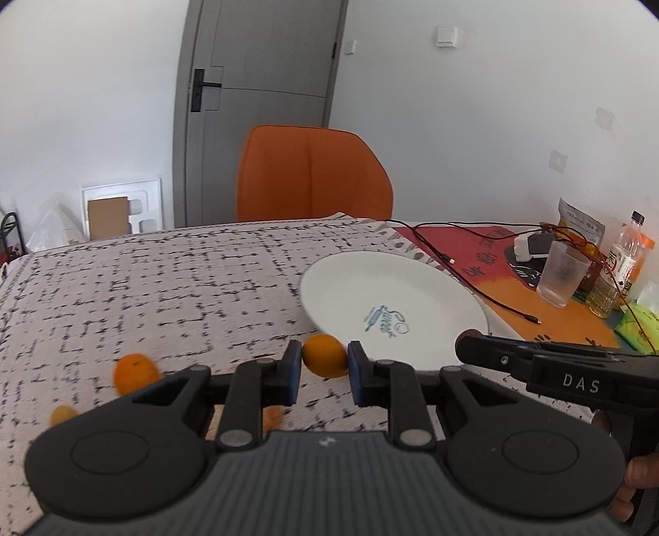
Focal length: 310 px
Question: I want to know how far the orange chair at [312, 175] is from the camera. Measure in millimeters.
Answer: 824mm.

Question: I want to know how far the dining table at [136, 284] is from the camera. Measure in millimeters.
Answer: 312mm.

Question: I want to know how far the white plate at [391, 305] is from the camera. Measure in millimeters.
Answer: 350mm.

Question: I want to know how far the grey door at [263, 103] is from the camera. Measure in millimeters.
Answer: 1430mm.

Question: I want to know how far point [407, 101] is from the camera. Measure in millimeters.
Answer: 1082mm.

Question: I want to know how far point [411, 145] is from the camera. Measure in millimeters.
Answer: 1128mm.

